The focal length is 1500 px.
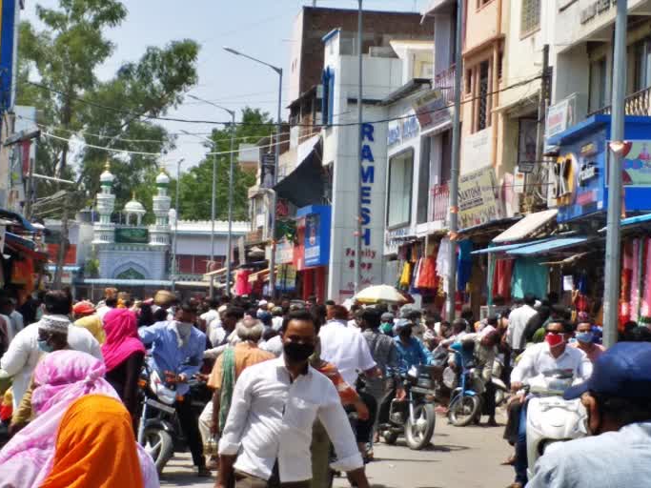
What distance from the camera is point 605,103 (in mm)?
25617

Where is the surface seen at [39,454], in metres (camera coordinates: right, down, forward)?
(-1.14, 0.84, 5.98)

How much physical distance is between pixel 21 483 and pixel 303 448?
210 centimetres

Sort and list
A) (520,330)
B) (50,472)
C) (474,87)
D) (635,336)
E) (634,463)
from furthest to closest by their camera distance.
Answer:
(474,87) > (520,330) > (635,336) > (50,472) > (634,463)

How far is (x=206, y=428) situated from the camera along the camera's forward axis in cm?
1299

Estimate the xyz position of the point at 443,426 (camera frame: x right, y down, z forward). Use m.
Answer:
(1.62, 2.51, 20.53)

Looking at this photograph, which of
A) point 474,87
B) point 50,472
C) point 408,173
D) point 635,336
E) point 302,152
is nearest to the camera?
point 50,472

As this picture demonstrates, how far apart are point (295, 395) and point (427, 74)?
4290 cm

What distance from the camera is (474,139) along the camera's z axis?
32620 millimetres

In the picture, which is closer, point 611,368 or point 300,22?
point 611,368

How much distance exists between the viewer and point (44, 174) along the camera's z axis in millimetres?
65895

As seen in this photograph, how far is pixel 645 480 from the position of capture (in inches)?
143

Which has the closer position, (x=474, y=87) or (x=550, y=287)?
(x=550, y=287)

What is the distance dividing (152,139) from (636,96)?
42098 mm

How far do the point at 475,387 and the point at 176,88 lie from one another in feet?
136

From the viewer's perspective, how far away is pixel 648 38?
2299 cm

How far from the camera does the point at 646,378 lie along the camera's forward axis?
374 cm

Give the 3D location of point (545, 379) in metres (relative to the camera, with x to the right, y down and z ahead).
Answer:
(1.76, 1.09, 11.98)

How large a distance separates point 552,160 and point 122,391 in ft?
49.3

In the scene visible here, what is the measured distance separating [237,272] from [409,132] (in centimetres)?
3145

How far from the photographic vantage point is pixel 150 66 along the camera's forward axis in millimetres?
60043

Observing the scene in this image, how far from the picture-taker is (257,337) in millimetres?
11204

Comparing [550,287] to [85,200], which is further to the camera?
[85,200]
